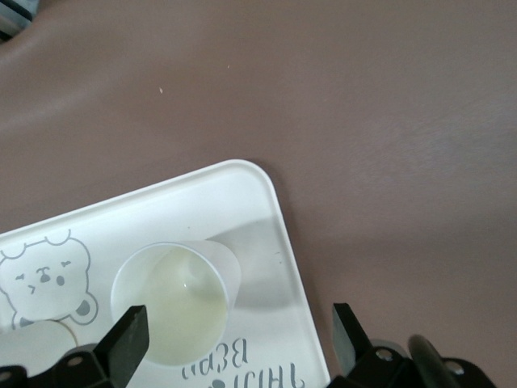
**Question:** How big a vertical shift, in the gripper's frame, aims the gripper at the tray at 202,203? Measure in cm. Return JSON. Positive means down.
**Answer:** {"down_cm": -4.0}

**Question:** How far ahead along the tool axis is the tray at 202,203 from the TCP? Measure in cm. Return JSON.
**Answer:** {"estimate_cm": 11.3}

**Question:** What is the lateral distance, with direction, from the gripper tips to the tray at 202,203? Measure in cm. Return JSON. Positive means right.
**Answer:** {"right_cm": -3.8}

